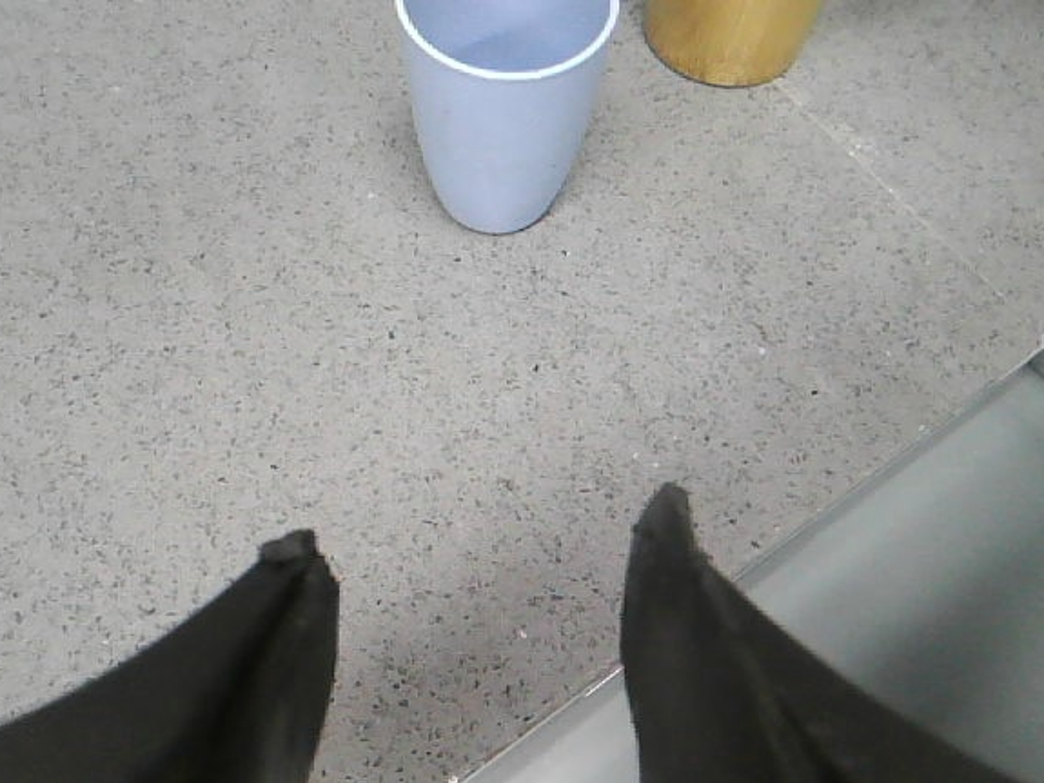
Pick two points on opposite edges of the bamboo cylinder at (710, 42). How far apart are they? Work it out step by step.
True size ≈ 7.3 cm
Edge pixels: (649, 42), (803, 42)
Apparent size = 803 − 649 = 154 px
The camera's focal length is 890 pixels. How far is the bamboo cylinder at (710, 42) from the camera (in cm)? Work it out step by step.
Depth = focal length × true size ÷ apparent size = 890 × 7.3 ÷ 154 = 42.2 cm
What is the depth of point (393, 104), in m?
0.43
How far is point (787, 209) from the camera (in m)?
0.41
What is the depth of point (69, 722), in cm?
7.2
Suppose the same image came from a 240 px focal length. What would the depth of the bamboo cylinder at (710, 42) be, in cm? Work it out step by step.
Depth = focal length × true size ÷ apparent size = 240 × 7.3 ÷ 154 = 11.4 cm
